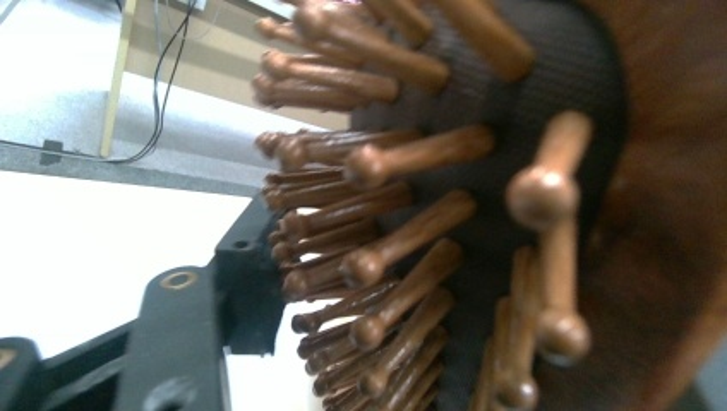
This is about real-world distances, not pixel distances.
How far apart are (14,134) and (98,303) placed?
1.43 metres

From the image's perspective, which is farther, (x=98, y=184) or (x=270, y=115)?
(x=270, y=115)

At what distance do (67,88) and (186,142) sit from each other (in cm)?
61.5

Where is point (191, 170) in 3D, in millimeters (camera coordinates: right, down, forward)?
(-667, -137, 1436)

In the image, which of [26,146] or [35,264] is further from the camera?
[26,146]

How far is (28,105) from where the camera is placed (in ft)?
4.42

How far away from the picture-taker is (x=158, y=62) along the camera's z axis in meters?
1.17

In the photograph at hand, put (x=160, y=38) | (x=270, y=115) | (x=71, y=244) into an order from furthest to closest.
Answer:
1. (x=270, y=115)
2. (x=160, y=38)
3. (x=71, y=244)

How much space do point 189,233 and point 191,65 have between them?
1132 millimetres

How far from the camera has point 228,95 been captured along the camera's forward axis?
1321 millimetres

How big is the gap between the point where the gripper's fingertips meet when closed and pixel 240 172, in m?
1.57

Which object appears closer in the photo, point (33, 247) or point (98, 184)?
point (33, 247)

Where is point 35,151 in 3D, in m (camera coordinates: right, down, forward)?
(-1.035, -0.171, 1.164)

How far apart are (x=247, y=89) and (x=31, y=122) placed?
0.74 metres

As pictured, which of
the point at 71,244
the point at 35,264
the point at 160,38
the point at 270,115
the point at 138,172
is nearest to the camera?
the point at 35,264

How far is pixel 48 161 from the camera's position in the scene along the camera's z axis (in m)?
1.15

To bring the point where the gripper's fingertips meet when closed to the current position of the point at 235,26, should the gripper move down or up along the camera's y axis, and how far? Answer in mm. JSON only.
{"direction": "up", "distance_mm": 593}

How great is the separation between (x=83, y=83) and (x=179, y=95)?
68.5 centimetres

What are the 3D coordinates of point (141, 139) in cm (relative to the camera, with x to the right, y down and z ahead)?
(-81.9, -24.5, 136.5)

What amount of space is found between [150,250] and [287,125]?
1.39 metres

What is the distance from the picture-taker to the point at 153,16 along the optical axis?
1.10 m

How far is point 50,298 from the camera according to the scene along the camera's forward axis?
0.19 m

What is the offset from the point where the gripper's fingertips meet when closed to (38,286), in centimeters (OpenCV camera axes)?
(-17.8, 3.5, 7.8)

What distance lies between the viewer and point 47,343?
17.3 centimetres

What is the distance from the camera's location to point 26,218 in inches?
9.13

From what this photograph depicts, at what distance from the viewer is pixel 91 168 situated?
1210 millimetres
